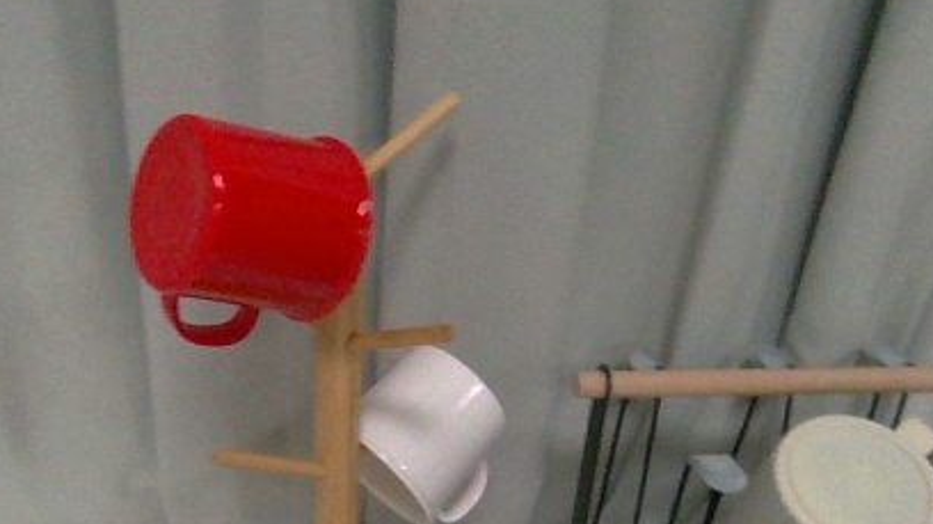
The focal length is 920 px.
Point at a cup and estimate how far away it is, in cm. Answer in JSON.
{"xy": [433, 422], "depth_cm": 44.0}
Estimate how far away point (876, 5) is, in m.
0.431
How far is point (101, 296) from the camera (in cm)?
47.2
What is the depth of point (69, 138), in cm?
42.6
